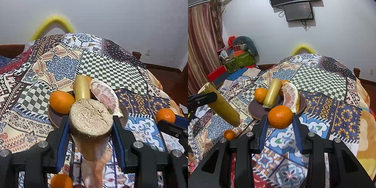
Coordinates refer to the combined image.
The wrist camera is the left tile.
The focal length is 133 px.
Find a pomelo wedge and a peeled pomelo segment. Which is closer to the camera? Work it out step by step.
Pomelo wedge: pixel (105, 95), depth ≈ 33.1 cm
Peeled pomelo segment: pixel (94, 173), depth ≈ 19.4 cm
Compare the depths: 19.4 < 33.1
Answer: peeled pomelo segment
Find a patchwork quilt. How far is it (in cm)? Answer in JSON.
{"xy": [59, 63], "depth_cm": 47.9}
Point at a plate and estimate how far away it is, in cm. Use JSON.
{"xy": [53, 117], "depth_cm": 28.1}
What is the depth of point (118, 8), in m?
1.254
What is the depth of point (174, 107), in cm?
40.9
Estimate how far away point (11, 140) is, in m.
0.210
